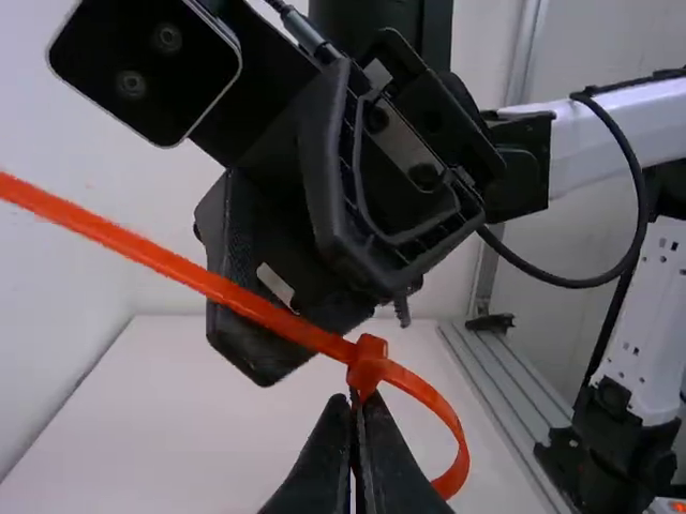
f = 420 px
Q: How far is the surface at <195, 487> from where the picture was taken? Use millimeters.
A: About 515 millimeters.
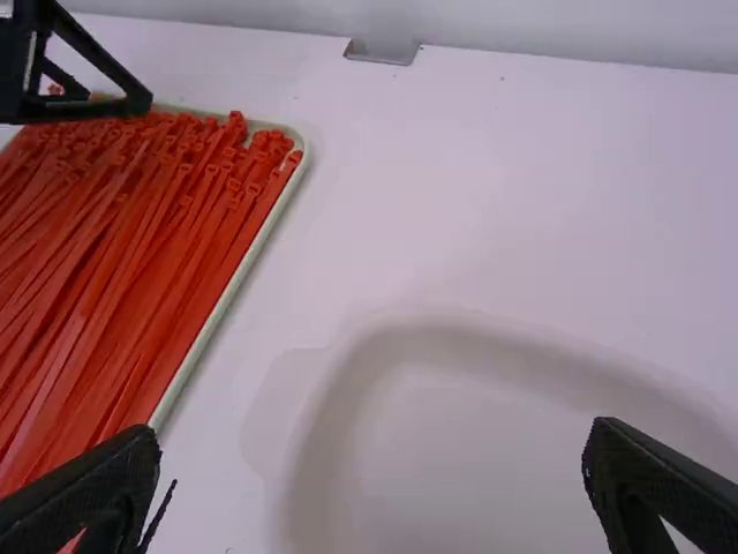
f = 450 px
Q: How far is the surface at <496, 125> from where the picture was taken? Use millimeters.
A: About 337 millimeters.
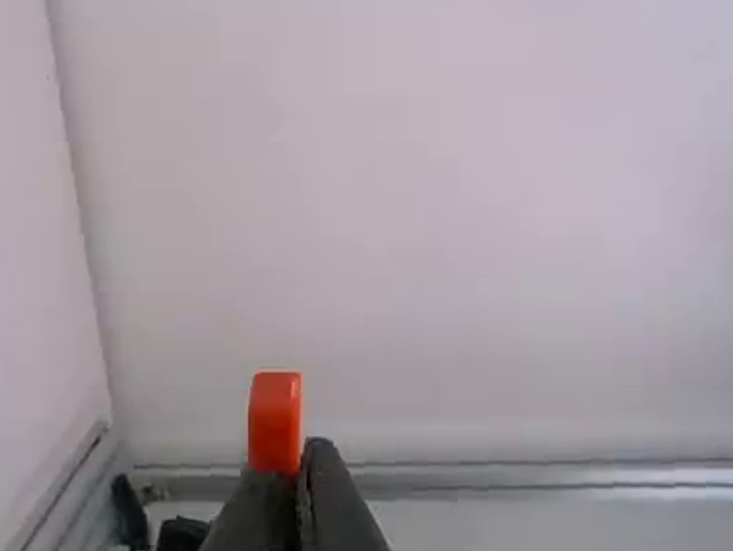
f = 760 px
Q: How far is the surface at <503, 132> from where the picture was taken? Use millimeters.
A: About 883 millimeters.
